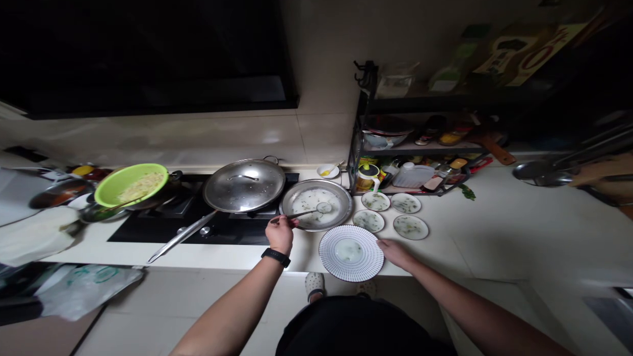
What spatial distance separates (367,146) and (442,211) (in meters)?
0.499

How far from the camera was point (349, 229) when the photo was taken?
582 millimetres

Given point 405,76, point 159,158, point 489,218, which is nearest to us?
point 405,76

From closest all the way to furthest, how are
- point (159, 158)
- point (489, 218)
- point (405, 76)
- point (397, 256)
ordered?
point (405, 76) < point (397, 256) < point (489, 218) < point (159, 158)

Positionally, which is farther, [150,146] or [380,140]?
[150,146]

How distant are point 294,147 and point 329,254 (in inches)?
25.69

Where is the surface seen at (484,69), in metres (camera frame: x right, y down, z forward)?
(0.362, -0.308, 0.329)

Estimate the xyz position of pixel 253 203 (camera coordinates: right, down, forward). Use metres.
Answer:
(-0.225, 0.119, 0.566)

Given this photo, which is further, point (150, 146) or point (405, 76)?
point (150, 146)

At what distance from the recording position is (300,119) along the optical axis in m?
1.000

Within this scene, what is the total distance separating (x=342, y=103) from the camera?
0.496m

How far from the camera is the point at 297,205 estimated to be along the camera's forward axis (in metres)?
0.710

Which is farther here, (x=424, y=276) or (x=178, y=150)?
(x=178, y=150)

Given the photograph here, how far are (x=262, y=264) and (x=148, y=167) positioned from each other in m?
0.796

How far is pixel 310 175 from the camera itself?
0.814m

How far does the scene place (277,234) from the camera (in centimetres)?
42.6

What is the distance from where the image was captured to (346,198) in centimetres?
65.5

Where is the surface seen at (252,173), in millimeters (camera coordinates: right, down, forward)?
(-261, -28, 639)

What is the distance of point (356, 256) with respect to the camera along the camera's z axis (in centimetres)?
55.3

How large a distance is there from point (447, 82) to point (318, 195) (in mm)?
632

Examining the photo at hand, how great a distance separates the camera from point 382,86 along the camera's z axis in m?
0.364

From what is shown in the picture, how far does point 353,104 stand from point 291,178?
0.534 metres

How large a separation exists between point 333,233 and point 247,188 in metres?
0.388
